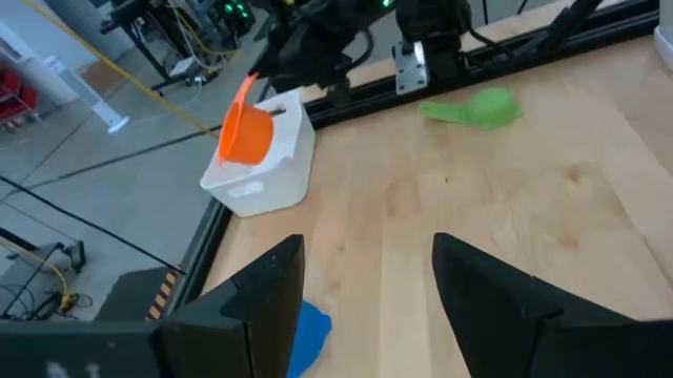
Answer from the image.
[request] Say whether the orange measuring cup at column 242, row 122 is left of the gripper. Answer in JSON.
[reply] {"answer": true}
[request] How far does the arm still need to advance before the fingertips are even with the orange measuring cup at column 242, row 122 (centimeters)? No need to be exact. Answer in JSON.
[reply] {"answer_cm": 33}
